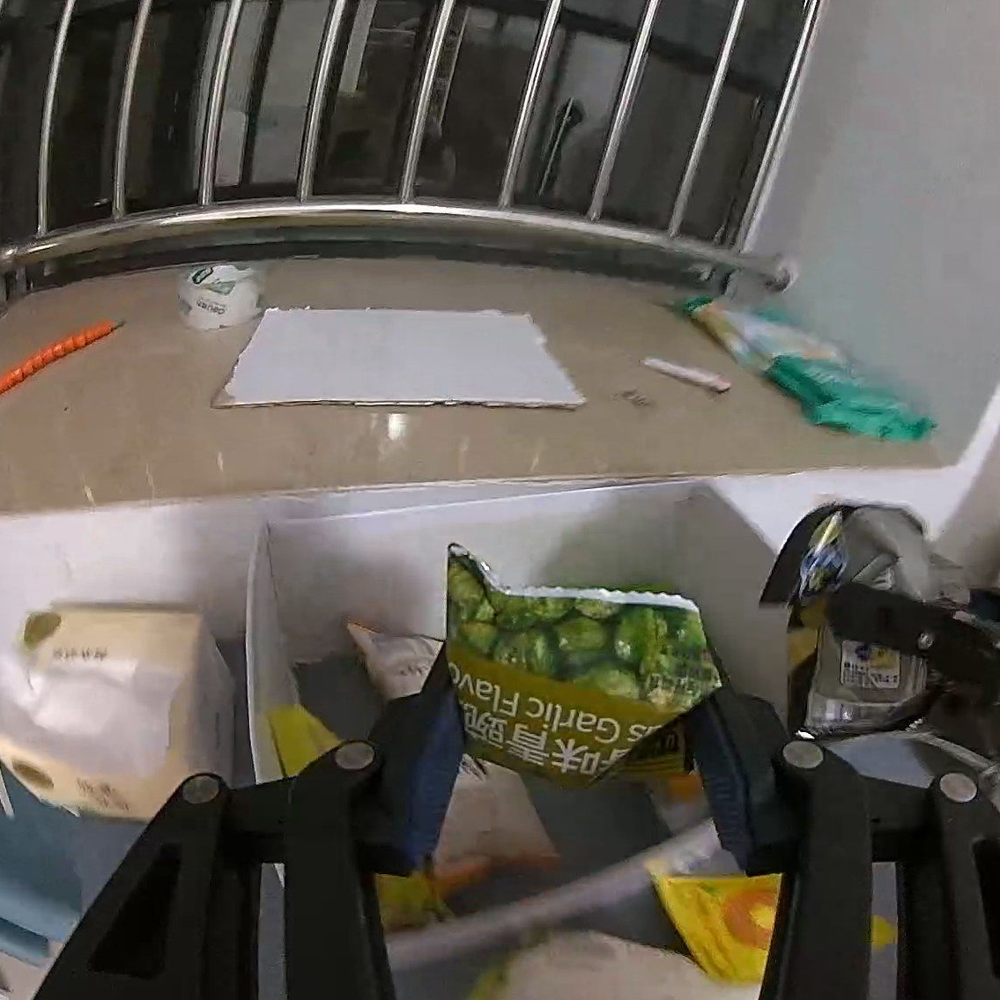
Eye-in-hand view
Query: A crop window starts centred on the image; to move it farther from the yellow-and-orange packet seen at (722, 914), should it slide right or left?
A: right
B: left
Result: B: left
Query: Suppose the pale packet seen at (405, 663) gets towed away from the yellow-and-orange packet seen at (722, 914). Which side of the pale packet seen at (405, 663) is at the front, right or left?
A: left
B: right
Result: A: left
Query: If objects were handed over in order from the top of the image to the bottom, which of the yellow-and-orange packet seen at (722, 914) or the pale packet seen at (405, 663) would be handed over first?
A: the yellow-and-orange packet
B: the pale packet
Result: B: the pale packet
